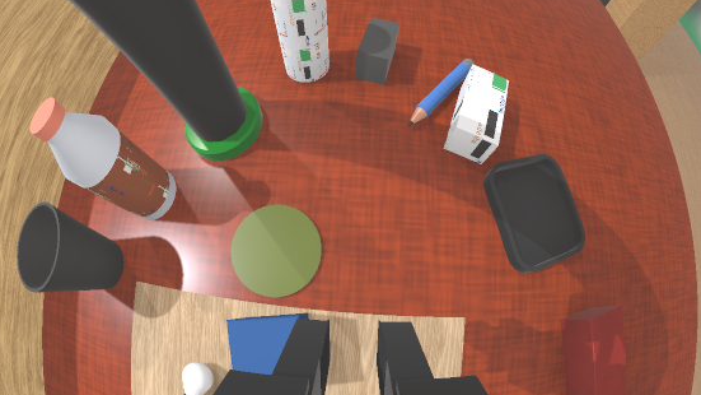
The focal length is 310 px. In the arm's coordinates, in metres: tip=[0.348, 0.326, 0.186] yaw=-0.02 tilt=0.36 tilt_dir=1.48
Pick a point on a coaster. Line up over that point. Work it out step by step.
Coaster: at (276, 251)
Spot straight below the gripper: (350, 319)
Offset right in the picture ≈ -0.070 m
Offset up in the picture ≈ 0.060 m
Picture right, in the arm's axes = (cos(yaw), sin(yaw)) = (cos(-0.02), sin(-0.02)) = (1.000, -0.020)
Picture up, in the arm's axes = (-sin(yaw), cos(yaw)) = (0.020, 1.000)
Move = offset right × picture right + offset up × picture up = -0.070 × (1.000, -0.020) + 0.060 × (0.020, 1.000) = (-0.069, 0.061) m
Goal = tip + move = (0.348, 0.326) + (-0.069, 0.061) = (0.279, 0.387) m
Length of the move = √((-0.069)² + 0.061²) = 0.092 m
Lined up before moving (within 0.02 m)? 0.092 ≥ 0.02, so no
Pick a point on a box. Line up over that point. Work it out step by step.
Box: at (477, 115)
Spot straight below the gripper: (350, 319)
Offset right in the picture ≈ 0.122 m
Offset up in the picture ≈ 0.193 m
Picture right, in the arm's axes = (cos(yaw), sin(yaw)) = (cos(-0.02), sin(-0.02)) = (1.000, -0.020)
Picture up, in the arm's axes = (-sin(yaw), cos(yaw)) = (0.020, 1.000)
Move = offset right × picture right + offset up × picture up = 0.122 × (1.000, -0.020) + 0.193 × (0.020, 1.000) = (0.126, 0.191) m
Goal = tip + move = (0.348, 0.326) + (0.126, 0.191) = (0.474, 0.517) m
Length of the move = √(0.126² + 0.191²) = 0.229 m
Lined up before moving (within 0.02 m)? 0.229 ≥ 0.02, so no
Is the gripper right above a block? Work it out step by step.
Block: at (260, 340)
Spot straight below the gripper: (350, 319)
Offset right in the picture ≈ -0.068 m
Offset up in the picture ≈ -0.016 m
Picture right, in the arm's axes = (cos(yaw), sin(yaw)) = (cos(-0.02), sin(-0.02)) = (1.000, -0.020)
Picture up, in the arm's axes = (-sin(yaw), cos(yaw)) = (0.020, 1.000)
Move = offset right × picture right + offset up × picture up = -0.068 × (1.000, -0.020) + (-0.016) × (0.020, 1.000) = (-0.068, -0.015) m
Goal = tip + move = (0.348, 0.326) + (-0.068, -0.015) = (0.280, 0.311) m
Length of the move = √((-0.068)² + (-0.015)²) = 0.070 m
Lined up (within 0.02 m)? 0.070 ≥ 0.02, so no
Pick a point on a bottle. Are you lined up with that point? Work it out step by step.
Bottle: at (104, 161)
Spot straight below the gripper: (350, 319)
Offset right in the picture ≈ -0.198 m
Offset up in the picture ≈ 0.105 m
Picture right, in the arm's axes = (cos(yaw), sin(yaw)) = (cos(-0.02), sin(-0.02)) = (1.000, -0.020)
Picture up, in the arm's axes = (-sin(yaw), cos(yaw)) = (0.020, 1.000)
Move = offset right × picture right + offset up × picture up = -0.198 × (1.000, -0.020) + 0.105 × (0.020, 1.000) = (-0.196, 0.109) m
Goal = tip + move = (0.348, 0.326) + (-0.196, 0.109) = (0.152, 0.435) m
Length of the move = √((-0.196)² + 0.109²) = 0.224 m
Lined up (within 0.02 m)? 0.224 ≥ 0.02, so no
